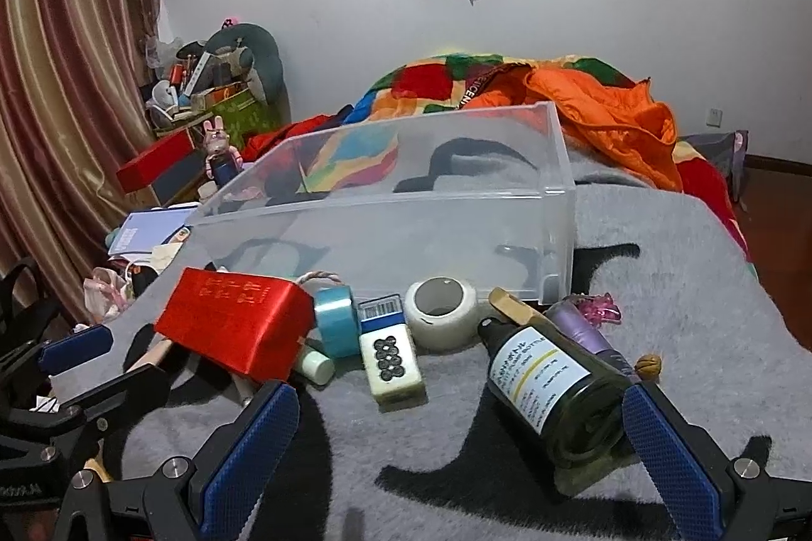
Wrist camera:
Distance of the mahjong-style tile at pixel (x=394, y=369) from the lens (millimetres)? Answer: 177 mm
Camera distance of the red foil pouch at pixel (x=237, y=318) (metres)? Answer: 0.185 m
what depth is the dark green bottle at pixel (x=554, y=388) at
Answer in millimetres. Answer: 126 mm
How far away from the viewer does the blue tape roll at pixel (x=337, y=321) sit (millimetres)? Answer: 190 mm
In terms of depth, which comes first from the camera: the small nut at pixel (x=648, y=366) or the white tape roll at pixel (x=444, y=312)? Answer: The small nut
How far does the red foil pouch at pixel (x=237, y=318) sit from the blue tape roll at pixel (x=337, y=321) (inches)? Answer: 2.3 in
